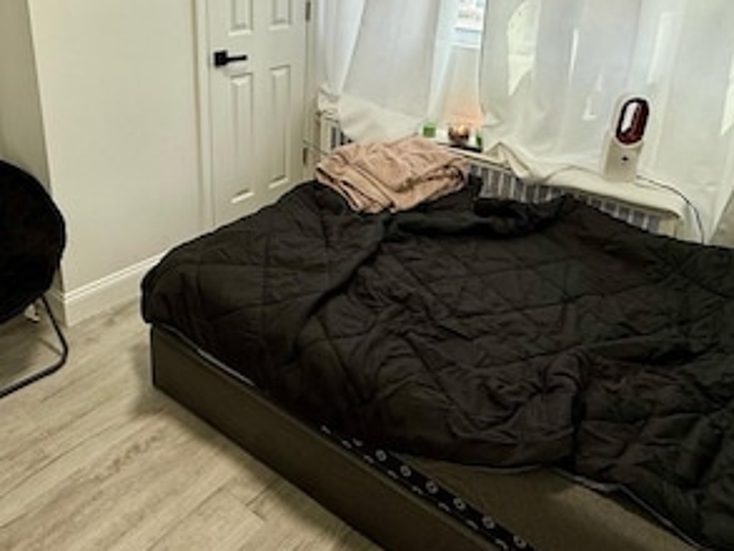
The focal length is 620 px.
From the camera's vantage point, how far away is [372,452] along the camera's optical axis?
1.67 meters

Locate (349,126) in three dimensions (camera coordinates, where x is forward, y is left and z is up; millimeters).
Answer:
(2962, 95, 742)

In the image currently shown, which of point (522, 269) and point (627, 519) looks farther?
point (522, 269)

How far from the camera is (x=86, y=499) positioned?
1800mm

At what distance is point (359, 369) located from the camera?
1.60 m

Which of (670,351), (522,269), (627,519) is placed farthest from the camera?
(522,269)

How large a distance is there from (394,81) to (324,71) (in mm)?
424

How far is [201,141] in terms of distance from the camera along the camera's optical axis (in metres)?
2.63

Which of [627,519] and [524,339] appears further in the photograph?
[524,339]

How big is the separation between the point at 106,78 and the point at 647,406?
6.46 ft

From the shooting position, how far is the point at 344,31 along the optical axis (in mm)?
2891

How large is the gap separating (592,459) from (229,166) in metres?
1.99

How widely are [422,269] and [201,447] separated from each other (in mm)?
857

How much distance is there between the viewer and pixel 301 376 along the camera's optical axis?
1.66 meters

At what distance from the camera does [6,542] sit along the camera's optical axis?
168 cm

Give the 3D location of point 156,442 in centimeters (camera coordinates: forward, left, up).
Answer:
(199, 65, -48)

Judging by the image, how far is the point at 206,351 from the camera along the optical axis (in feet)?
6.21

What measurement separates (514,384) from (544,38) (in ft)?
4.90

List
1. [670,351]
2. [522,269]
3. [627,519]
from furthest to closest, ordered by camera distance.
[522,269], [670,351], [627,519]

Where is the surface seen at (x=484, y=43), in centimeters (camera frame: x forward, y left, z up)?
(254, -49, 99)

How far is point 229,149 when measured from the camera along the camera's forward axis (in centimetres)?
278

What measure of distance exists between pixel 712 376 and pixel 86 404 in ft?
5.89

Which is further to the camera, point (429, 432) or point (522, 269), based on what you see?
point (522, 269)
